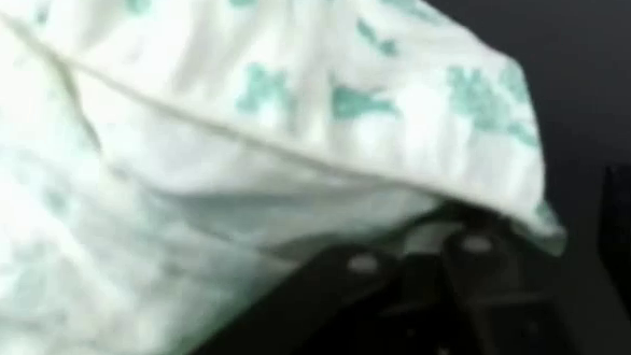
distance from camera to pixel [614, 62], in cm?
26.8
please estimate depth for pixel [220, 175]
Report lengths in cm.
11.4
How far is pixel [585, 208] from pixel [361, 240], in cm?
17.7
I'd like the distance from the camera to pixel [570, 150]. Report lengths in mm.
280
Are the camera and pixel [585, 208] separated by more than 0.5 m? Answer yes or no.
no
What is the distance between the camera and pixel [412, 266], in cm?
12.9
